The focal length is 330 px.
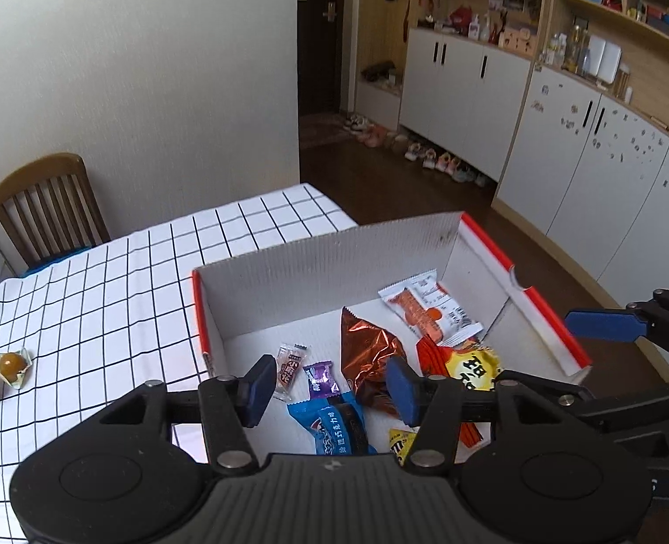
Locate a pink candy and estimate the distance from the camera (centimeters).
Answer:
[290,369], 30.0 centimeters

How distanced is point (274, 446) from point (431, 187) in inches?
80.04

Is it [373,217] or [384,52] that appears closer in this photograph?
[373,217]

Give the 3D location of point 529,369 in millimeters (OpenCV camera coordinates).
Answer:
(187, 91, 265)

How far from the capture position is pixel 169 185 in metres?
1.061

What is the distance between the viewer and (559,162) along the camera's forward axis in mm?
1331

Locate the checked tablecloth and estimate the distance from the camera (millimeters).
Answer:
(115, 289), 374 millimeters

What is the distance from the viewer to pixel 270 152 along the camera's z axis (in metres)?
1.203

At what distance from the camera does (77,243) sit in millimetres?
902

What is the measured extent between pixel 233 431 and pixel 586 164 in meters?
1.778

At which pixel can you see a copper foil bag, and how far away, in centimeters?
(368, 347), 27.2 centimeters

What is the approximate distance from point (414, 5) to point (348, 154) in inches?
49.90

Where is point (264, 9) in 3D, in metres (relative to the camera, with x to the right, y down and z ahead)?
(-0.225, -0.859, 0.805)

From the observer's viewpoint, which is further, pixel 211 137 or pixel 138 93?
pixel 211 137

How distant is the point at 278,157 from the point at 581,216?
4.894 ft

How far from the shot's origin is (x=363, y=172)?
2.127 metres

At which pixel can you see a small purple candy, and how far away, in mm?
(320, 380), 298 mm

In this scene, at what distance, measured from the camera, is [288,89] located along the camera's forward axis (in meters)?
1.055

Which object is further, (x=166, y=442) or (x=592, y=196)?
(x=592, y=196)

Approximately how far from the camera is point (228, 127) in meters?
1.043

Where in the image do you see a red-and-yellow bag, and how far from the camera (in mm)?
[467,364], 250 mm

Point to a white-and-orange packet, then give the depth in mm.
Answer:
(428, 314), 330 mm

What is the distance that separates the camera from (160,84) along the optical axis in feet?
2.666
